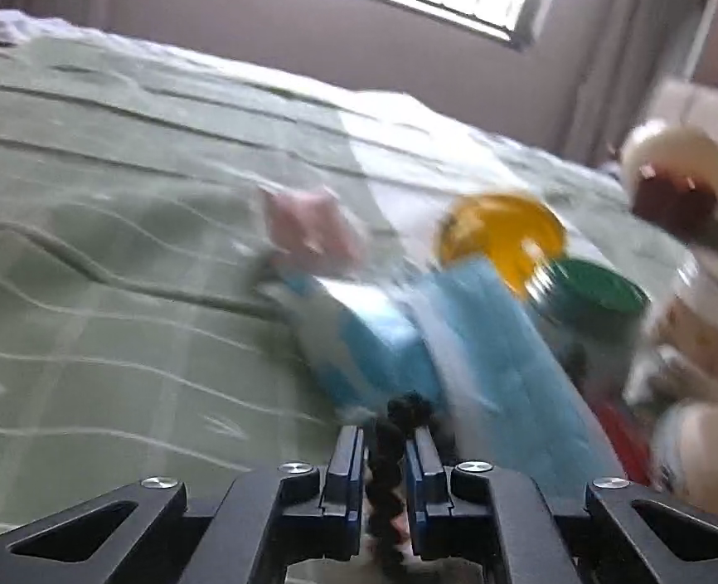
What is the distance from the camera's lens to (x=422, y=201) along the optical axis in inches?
26.03

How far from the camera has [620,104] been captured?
2168 millimetres

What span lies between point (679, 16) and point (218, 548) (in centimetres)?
254.6

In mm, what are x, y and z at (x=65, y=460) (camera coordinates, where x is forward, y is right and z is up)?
(190, -101, -57)

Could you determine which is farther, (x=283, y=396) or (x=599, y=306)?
(x=599, y=306)

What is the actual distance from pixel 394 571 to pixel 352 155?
24.82 inches

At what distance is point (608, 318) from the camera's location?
30.9 centimetres

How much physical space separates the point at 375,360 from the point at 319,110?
795 millimetres

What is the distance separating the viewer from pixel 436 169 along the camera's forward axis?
83.5 centimetres

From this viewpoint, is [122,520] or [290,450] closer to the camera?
[122,520]

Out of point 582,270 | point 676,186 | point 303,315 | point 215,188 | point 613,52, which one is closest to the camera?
point 303,315

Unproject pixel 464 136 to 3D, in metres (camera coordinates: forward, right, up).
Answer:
(1.215, 0.212, 0.314)

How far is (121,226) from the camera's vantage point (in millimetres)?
358

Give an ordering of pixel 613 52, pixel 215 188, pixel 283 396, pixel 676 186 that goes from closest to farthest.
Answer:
pixel 283 396 < pixel 215 188 < pixel 676 186 < pixel 613 52

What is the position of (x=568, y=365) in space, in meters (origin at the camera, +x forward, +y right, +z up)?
(0.315, 0.111, -0.039)

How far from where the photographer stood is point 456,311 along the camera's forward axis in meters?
0.291

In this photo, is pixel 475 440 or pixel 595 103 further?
pixel 595 103

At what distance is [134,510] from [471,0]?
8.112ft

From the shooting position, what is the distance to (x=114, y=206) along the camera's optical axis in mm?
369

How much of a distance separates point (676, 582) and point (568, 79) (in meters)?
2.519

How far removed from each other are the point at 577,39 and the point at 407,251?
2.131 metres

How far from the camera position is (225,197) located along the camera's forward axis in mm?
462

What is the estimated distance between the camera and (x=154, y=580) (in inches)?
3.00
